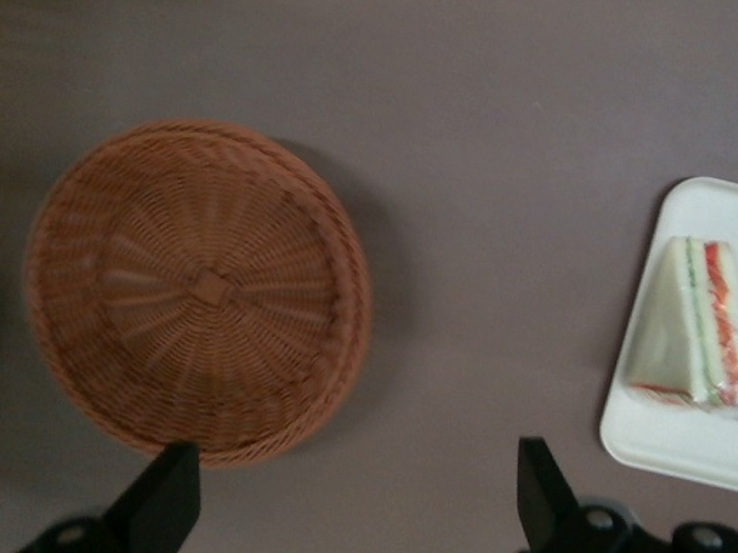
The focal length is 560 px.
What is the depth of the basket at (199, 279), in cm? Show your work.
True span ≈ 29.1 cm
Edges: (127, 132), (271, 455)
Span in the image = √((271 - 127)² + (455 - 132)²) = 354 px
Depth = focal length · true span / span in the image = 560 · 29.1 / 354 = 46.0 cm
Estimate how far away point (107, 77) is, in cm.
49.5
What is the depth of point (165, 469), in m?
0.127
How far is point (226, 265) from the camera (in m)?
0.497
